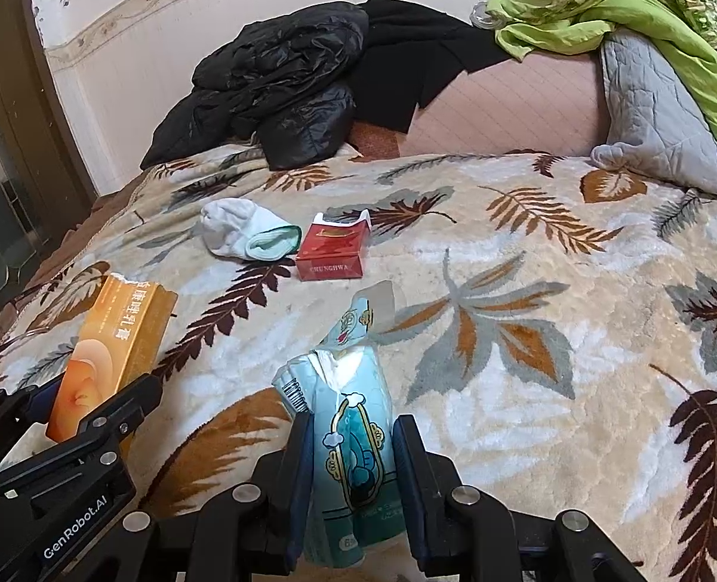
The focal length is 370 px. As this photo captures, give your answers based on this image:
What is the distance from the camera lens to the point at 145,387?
0.154m

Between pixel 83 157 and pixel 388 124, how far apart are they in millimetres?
972

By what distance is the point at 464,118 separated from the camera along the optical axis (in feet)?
1.851

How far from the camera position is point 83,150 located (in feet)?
2.836

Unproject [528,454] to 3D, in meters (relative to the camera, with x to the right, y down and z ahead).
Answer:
(0.090, 0.083, 0.163)

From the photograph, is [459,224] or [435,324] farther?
[459,224]

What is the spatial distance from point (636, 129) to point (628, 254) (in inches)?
11.79

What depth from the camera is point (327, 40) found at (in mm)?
521

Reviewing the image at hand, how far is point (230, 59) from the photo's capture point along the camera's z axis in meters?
0.596

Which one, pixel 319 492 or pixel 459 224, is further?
pixel 459 224

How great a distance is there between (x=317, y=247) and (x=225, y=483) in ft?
0.685

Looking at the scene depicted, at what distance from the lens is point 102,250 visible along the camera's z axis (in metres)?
0.455

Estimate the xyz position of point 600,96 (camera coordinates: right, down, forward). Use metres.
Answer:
(0.437, -0.369, 0.491)

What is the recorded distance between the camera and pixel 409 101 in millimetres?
565

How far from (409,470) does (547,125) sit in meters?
0.654

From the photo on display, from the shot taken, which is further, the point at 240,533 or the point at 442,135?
the point at 442,135

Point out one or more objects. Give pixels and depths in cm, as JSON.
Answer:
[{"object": "white sock", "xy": [239, 234], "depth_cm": 34.5}, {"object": "crumpled teal wrapper", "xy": [349, 412], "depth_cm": 10.3}, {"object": "leaf-patterned blanket", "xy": [567, 305], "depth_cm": 24.8}]

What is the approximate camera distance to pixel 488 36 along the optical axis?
0.538m
